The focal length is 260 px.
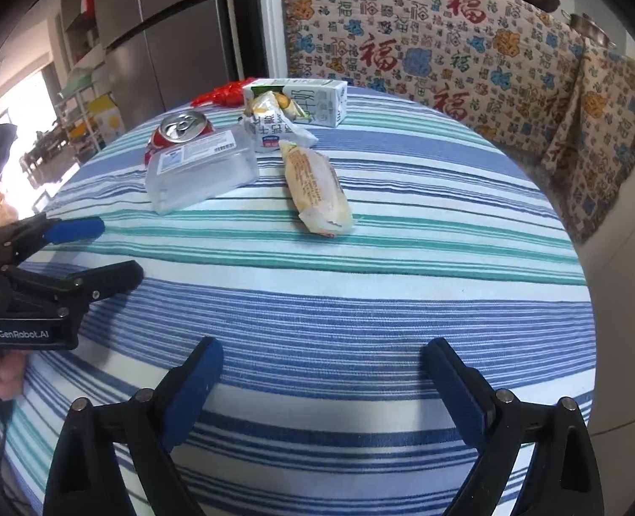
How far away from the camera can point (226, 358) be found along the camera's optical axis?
0.112 meters

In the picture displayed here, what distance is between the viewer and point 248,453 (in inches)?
3.29

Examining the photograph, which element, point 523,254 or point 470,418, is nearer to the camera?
point 470,418

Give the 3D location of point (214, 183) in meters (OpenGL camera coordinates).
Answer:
(-0.077, 0.057, -0.180)

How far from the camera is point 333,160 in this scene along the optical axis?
8.44 inches

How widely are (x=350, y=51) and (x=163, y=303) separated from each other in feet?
2.806

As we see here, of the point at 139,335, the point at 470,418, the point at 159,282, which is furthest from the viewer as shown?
the point at 159,282

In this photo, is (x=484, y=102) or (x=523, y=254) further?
(x=484, y=102)

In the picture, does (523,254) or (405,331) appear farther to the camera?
(523,254)

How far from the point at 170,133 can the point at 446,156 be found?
0.275 meters

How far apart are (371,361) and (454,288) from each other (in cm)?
6.5

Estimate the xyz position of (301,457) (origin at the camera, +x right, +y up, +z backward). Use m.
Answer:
(-0.007, -0.081, -0.083)

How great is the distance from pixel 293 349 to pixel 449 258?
0.106 metres

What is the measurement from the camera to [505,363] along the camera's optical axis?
3.98 inches

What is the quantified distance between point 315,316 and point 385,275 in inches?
1.74

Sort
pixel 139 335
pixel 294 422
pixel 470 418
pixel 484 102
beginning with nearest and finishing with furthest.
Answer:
pixel 470 418 → pixel 294 422 → pixel 139 335 → pixel 484 102

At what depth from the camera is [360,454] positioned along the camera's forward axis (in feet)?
0.273

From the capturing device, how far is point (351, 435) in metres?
0.089

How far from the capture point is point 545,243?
0.152 metres

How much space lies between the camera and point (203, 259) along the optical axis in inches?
5.88

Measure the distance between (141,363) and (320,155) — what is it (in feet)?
0.558

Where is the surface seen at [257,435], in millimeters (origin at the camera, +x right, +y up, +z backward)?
(-26, -74, -89)

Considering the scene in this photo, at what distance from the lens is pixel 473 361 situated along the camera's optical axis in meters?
0.105
